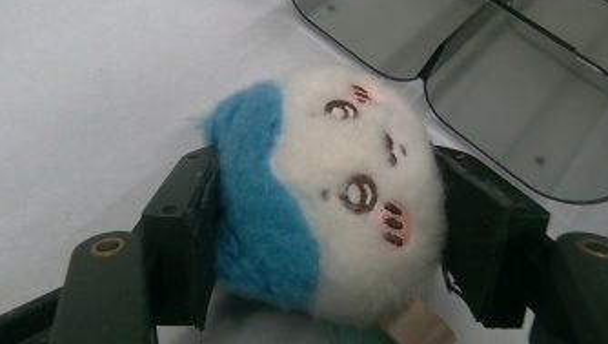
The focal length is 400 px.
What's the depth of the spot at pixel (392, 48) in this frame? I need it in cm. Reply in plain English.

It's roughly 14.4 cm from the lens.

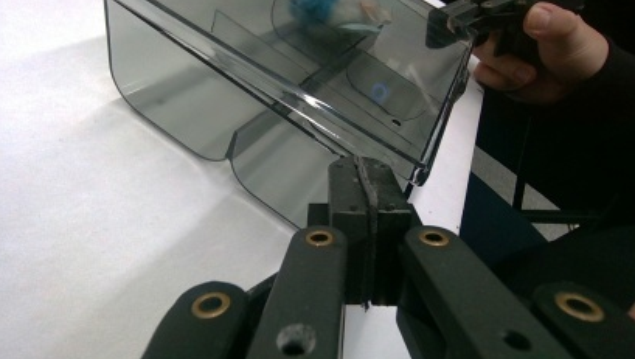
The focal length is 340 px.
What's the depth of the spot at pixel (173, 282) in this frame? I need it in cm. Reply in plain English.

It's roughly 10.8 cm from the lens.

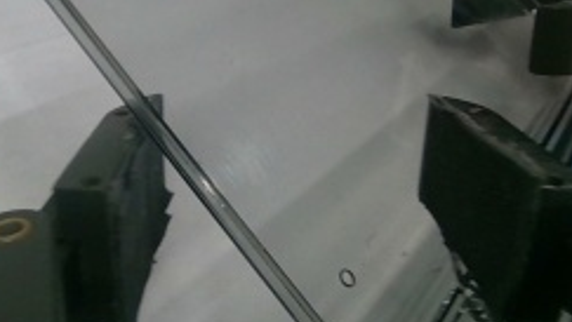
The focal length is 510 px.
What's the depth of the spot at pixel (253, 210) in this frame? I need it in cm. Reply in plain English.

It's roughly 13.2 cm from the lens.

